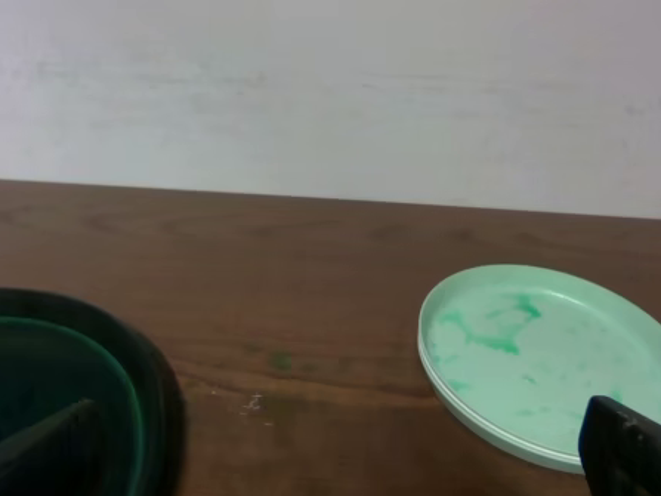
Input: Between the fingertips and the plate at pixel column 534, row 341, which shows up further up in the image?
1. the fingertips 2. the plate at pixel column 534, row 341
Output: 2. the plate at pixel column 534, row 341
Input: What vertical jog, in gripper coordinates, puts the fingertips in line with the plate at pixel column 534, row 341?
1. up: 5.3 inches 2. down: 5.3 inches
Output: 2. down: 5.3 inches
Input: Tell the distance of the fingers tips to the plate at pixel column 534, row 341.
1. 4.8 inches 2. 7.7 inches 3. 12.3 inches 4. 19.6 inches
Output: 3. 12.3 inches
